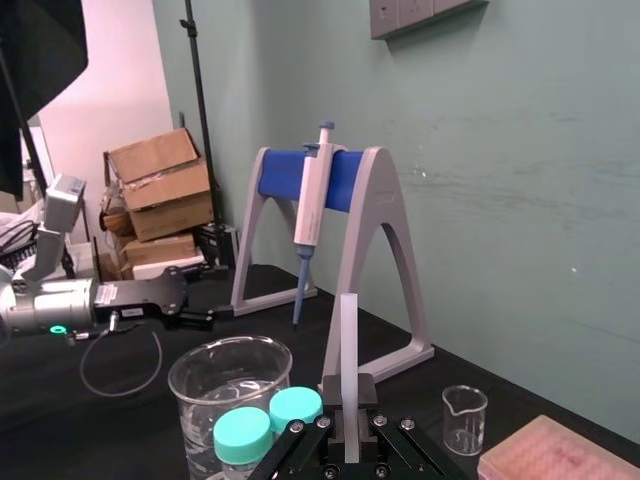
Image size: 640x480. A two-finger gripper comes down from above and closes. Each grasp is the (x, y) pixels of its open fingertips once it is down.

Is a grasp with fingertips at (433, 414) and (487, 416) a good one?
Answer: Yes

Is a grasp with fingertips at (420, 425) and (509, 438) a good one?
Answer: Yes

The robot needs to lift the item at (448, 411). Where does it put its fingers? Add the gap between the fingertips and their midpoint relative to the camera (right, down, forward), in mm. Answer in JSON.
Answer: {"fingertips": [[429, 419], [497, 431]], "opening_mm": 60, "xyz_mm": [130, 167, 365]}

